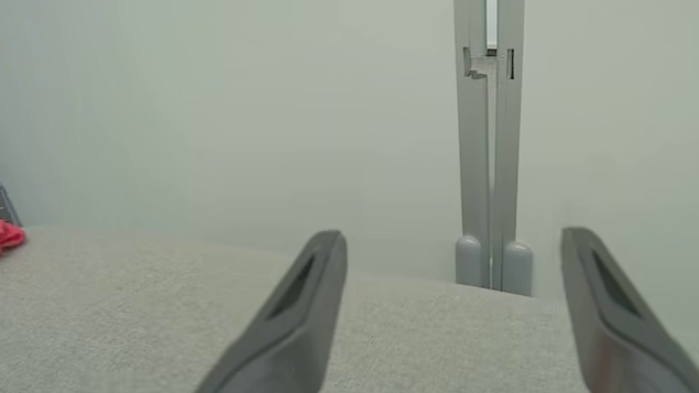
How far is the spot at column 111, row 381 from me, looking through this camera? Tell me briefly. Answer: About 38.2 cm from the camera.
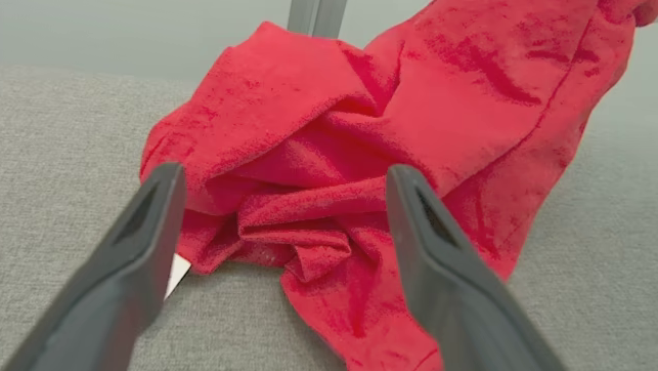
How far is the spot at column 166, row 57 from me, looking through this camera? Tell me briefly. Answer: About 67.9 cm from the camera.
